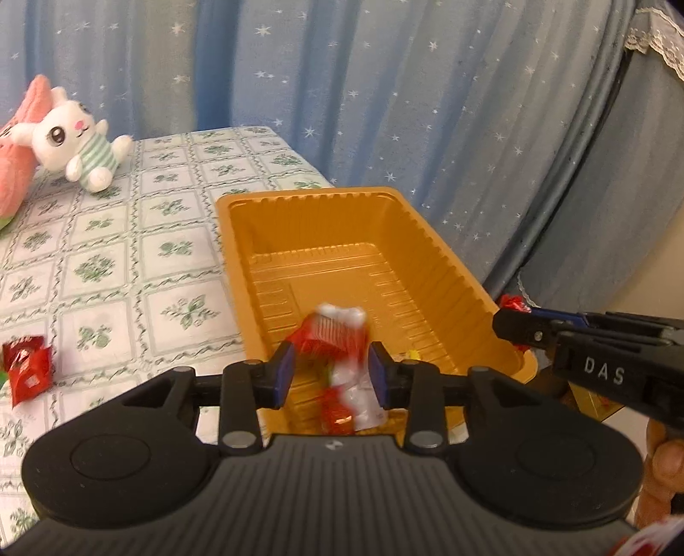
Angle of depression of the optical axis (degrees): 44
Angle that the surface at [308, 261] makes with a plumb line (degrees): 88
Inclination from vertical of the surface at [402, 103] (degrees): 2
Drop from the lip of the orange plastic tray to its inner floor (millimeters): 62
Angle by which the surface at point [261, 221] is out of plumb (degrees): 15
